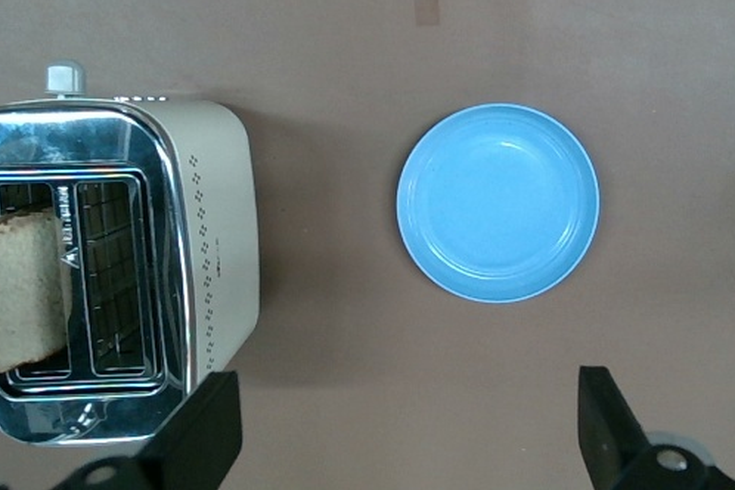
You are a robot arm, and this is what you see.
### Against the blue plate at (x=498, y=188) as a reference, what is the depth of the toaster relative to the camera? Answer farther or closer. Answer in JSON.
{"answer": "closer"}

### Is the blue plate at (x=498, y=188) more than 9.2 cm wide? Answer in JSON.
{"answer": true}

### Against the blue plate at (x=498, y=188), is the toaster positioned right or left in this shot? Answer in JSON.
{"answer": "left"}

